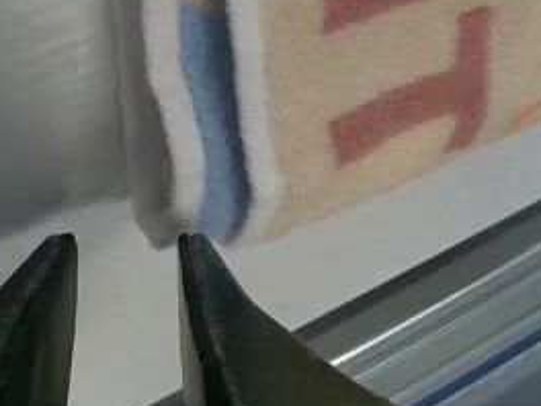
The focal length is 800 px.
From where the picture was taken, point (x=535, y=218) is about 27 centimeters away.
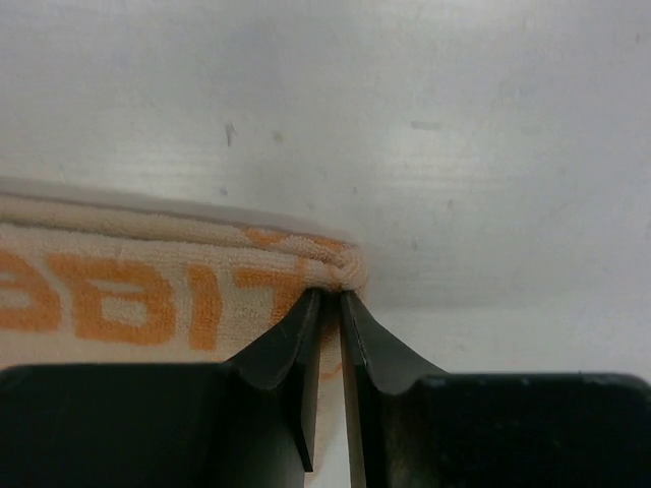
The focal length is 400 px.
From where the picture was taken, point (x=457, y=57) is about 12 centimeters away.
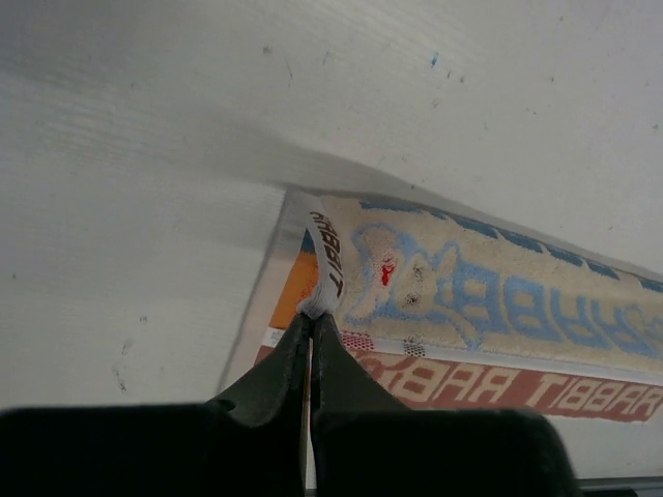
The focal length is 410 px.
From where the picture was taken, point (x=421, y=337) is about 26 centimeters away.
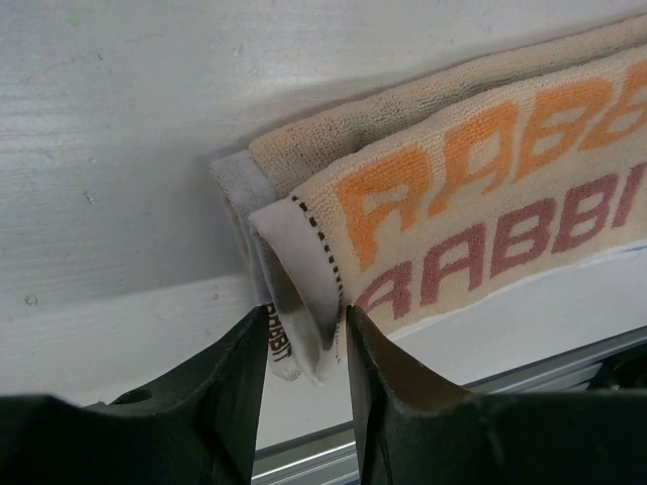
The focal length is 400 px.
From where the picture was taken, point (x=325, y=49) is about 13 centimeters away.
